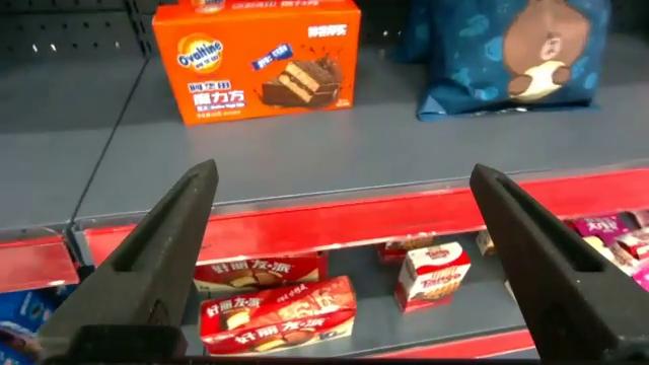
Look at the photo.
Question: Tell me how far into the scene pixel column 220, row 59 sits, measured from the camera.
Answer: 301 mm

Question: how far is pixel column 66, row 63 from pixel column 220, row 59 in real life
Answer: 276 mm

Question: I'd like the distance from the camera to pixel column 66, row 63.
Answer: 429 mm

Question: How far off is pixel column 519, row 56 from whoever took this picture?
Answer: 311 mm

